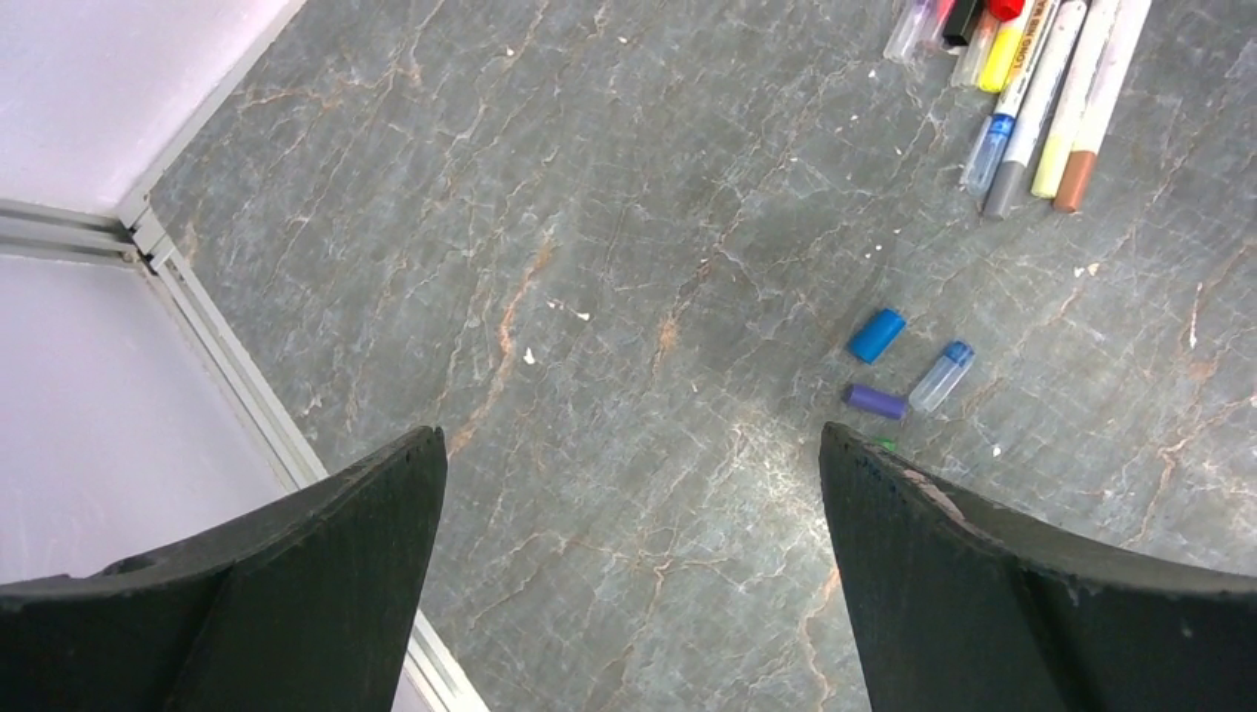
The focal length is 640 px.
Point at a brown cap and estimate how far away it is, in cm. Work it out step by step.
Pixel: (1079, 163)
Endpoints: (1064, 211), (1084, 152)
Span in pixels = √((1084 − 1064)² + (211 − 152)²) = 62 px
True span ≈ 3.2 cm
Distance = focal length × true span ÷ span in pixels = 640 × 3.2 ÷ 62 = 33.0 cm
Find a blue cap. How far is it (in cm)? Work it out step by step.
Pixel: (884, 327)
Endpoints: (856, 355), (897, 315)
Span in pixels = √((897 − 856)² + (355 − 315)²) = 57 px
True span ≈ 3.2 cm
Distance = focal length × true span ÷ span in pixels = 640 × 3.2 ÷ 57 = 35.9 cm
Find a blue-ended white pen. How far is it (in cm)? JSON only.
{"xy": [996, 126], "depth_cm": 34.4}
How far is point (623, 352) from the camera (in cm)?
41.4
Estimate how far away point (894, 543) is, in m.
0.105
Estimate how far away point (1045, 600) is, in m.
0.066
